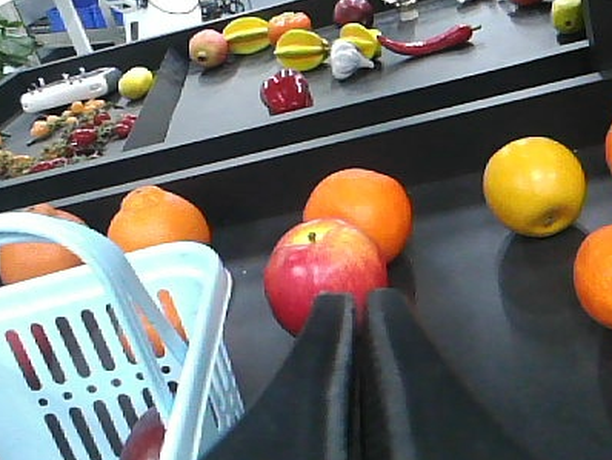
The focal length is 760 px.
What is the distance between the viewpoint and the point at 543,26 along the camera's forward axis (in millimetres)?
1131

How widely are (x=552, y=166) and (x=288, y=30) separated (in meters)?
0.902

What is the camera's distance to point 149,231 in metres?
0.739

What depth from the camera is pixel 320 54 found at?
127.6 cm

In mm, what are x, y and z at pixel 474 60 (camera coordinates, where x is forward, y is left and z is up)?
(1092, -245, 246)

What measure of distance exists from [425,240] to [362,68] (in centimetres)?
58.0

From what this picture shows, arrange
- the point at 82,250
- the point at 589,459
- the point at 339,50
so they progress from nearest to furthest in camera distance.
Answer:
1. the point at 82,250
2. the point at 589,459
3. the point at 339,50

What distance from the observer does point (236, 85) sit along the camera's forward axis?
1353 millimetres

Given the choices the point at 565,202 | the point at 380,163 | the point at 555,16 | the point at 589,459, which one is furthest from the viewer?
the point at 555,16

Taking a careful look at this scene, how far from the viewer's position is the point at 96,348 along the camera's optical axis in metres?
0.506

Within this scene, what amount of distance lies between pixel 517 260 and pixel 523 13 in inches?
29.09

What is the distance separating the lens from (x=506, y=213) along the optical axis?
24.55 inches

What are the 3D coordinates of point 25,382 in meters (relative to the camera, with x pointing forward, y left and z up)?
(0.512, 0.176, -0.095)

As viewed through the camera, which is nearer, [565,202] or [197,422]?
[197,422]

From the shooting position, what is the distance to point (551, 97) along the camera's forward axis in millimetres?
740

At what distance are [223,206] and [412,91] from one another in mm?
252

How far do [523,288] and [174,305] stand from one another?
268 mm

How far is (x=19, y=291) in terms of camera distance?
491 mm

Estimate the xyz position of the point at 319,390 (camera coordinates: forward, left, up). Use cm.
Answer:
(8.9, -0.2, -1.8)

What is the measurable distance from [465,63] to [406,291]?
559 mm

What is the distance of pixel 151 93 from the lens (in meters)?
1.298

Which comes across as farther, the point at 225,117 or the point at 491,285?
the point at 225,117
